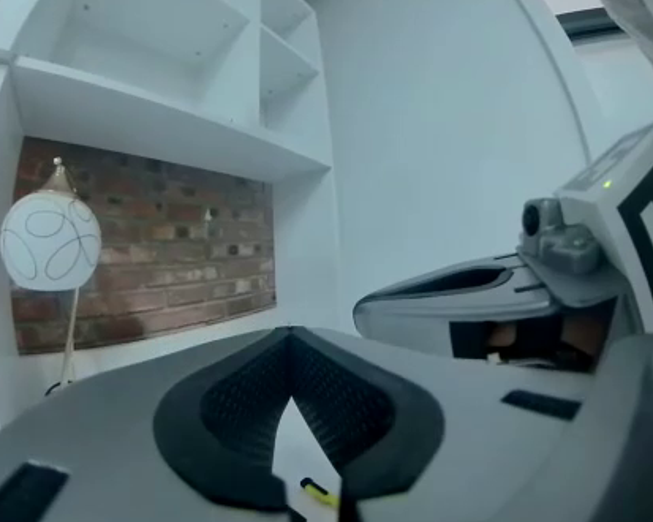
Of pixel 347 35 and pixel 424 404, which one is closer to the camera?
pixel 424 404

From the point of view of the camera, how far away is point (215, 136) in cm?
37.4

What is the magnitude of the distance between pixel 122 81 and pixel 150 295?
0.533m

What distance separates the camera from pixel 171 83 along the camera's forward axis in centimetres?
42.3

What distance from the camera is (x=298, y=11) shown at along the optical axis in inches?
21.96

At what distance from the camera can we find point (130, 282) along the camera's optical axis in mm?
461

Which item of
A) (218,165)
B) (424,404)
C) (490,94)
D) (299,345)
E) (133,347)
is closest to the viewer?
(424,404)

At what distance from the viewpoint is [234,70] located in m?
0.400

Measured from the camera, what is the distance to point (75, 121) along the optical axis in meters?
0.209

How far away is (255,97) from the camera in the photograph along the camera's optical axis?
0.395m

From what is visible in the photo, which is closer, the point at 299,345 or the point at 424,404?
the point at 424,404

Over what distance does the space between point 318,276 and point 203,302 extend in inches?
13.49

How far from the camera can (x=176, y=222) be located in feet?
1.803

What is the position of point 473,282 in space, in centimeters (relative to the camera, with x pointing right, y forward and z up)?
(9.5, 15.0, -1.7)

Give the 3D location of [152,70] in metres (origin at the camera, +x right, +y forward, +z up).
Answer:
(-0.427, 0.373, 0.464)

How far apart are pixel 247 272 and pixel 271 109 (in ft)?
1.897

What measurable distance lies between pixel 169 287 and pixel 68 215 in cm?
41.4

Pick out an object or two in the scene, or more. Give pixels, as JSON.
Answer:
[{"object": "round white globe", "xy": [48, 244]}, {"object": "yellow marker", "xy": [317, 494]}]
